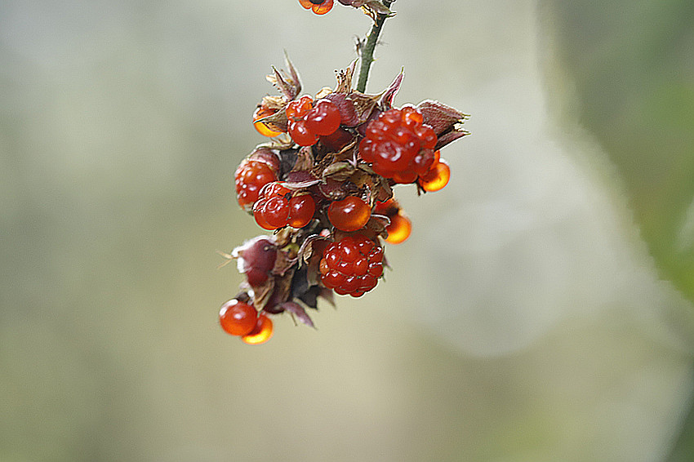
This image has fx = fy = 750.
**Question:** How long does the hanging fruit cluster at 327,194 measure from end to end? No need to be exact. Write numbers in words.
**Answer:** Four centimetres.

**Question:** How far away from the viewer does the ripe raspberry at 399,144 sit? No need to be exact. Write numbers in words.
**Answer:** Ten centimetres.

